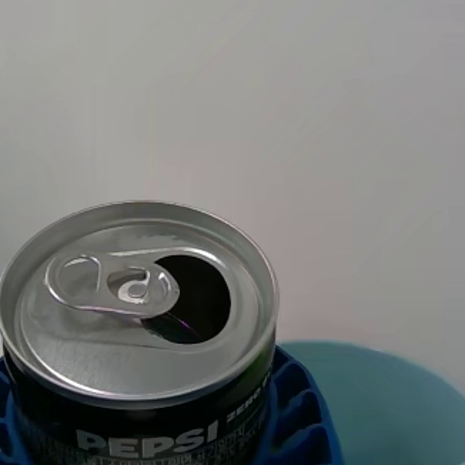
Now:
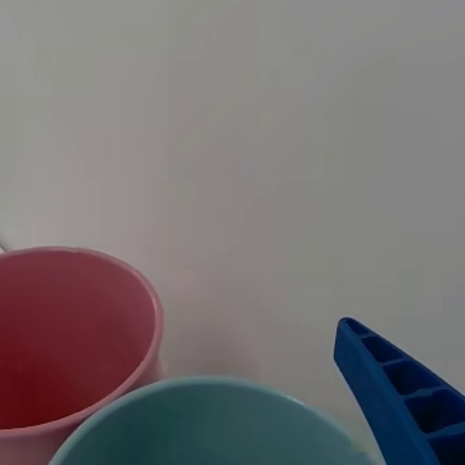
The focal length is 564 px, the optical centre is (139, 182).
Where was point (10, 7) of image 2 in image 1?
[125, 133]
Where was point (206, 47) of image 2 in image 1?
[291, 149]
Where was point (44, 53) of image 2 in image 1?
[153, 164]
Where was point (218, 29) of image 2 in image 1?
[301, 136]
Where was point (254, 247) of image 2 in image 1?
[325, 291]
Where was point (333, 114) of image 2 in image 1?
[383, 184]
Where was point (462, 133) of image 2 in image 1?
out of view
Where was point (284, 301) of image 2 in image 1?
[350, 332]
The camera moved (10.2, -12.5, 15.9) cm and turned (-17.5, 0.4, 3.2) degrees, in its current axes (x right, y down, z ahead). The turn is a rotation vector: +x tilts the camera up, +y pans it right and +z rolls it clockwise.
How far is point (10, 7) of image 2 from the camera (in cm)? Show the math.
Same point in image 1: (125, 133)
Lens distortion: small
Corrected for the turn = (125, 133) rotated by (17.5, -0.4, -3.2) degrees = (112, -50)
Shift in x = 112 − 10 = 102 px
Pixels from centre = 112 − 139 = -27 px
Depth = (focal length × move right − pixels from centre × move ahead) / shift = (564 × 10.2 − (-27) × 15.9) / 102 = (5752.8 − (-429.3)) / 102 = 6182.1 / 102 = 60.6 cm
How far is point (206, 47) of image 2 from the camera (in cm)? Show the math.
Same point in image 1: (291, 149)
Lens distortion: small
Corrected for the turn = (291, 149) rotated by (17.5, -0.4, -3.2) degrees = (290, -42)
Shift in y = -42 − 47 = -89 px
Pixels from centre = -42 − 182 = -224 px
Depth = (focal length × move down − pixels from centre × move ahead) / shift = (564 × (-12.5) − (-224) × 15.9) / (-89) = (-7050 − (-3561.6)) / (-89) = -3488.4 / (-89) = 39.2 cm
